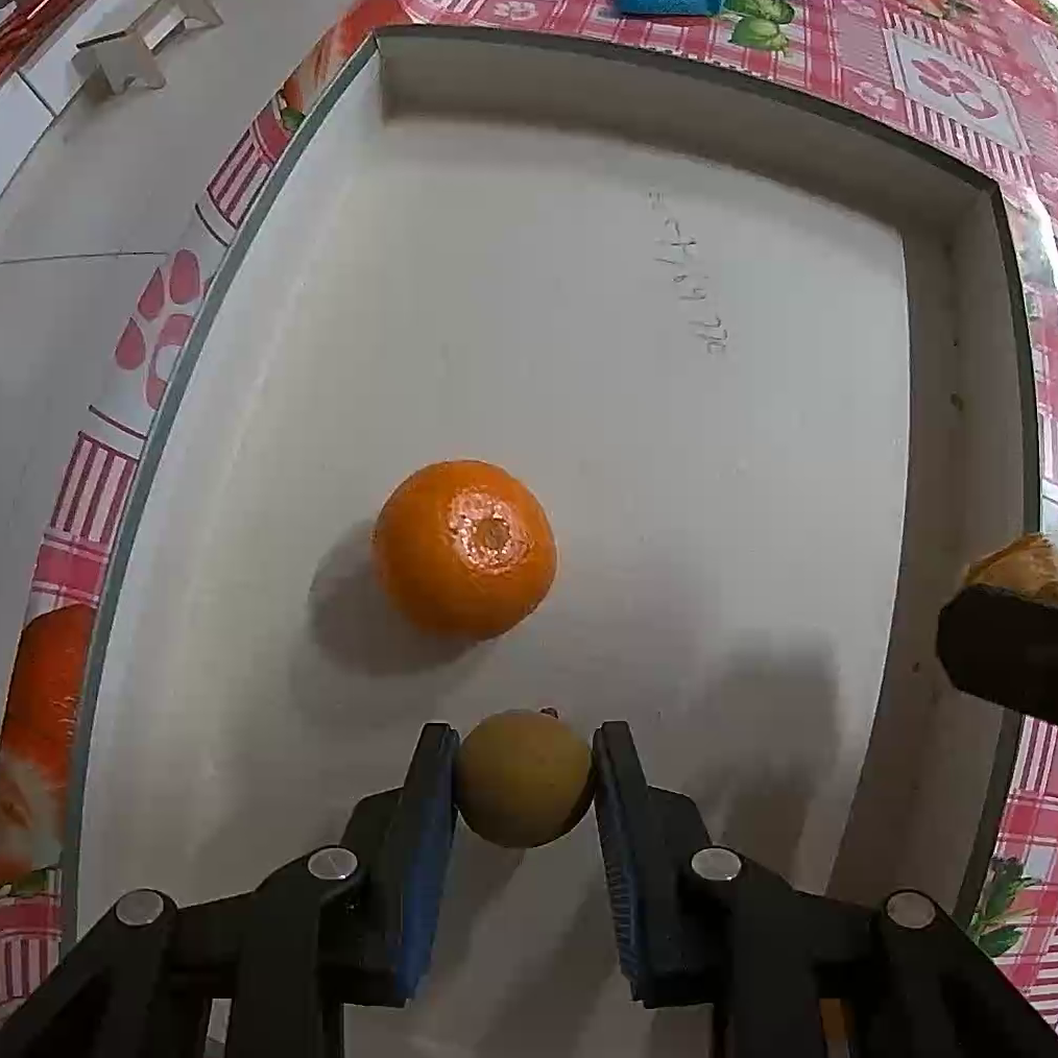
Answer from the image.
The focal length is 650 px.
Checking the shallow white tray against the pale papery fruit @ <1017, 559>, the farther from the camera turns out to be the shallow white tray.
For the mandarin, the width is 37 millimetres.
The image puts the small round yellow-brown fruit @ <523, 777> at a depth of 105 millimetres.
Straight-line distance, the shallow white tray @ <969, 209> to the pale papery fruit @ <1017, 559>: 147 millimetres.
